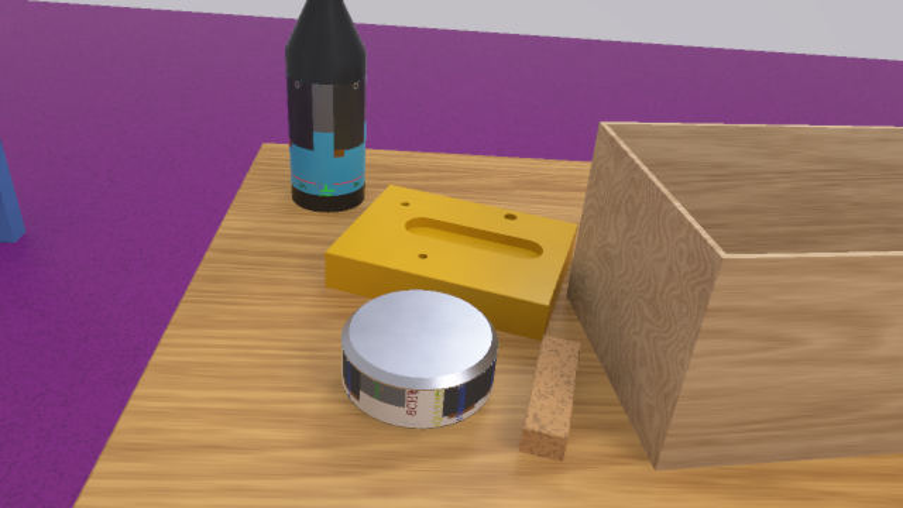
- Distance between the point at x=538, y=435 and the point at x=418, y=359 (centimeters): 7.1
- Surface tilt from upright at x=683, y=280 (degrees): 0
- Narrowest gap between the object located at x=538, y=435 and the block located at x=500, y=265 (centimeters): 1.6
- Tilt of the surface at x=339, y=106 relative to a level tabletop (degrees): 90
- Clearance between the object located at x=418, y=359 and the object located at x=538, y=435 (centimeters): 2.1
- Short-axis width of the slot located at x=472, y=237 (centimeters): 2.7
